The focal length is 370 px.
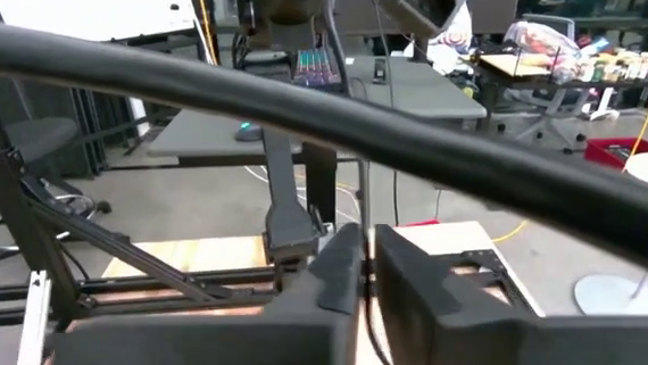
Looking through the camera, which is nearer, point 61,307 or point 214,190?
point 61,307

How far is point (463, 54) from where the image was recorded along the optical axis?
2.640 meters

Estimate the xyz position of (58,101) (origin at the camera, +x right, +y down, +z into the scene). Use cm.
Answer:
(-165.5, -50.4, 230.4)

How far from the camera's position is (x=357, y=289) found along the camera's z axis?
71 mm

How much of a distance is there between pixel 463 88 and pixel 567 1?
5.108 feet

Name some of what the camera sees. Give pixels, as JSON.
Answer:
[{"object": "cord", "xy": [364, 201]}]

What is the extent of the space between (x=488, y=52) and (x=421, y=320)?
2.528m

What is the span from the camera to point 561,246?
1.906m

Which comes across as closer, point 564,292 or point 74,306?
point 74,306

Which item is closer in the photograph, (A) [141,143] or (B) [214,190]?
(B) [214,190]

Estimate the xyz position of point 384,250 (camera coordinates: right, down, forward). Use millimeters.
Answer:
(14, 16, 85)

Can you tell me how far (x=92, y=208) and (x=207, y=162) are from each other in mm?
1661

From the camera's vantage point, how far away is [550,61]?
6.295 feet

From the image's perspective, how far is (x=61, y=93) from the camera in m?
2.312

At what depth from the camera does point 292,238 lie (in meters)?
0.561

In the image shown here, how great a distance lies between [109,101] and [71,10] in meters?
0.650

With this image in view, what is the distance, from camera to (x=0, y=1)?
6.275 feet

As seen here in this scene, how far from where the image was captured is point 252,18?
0.288 meters
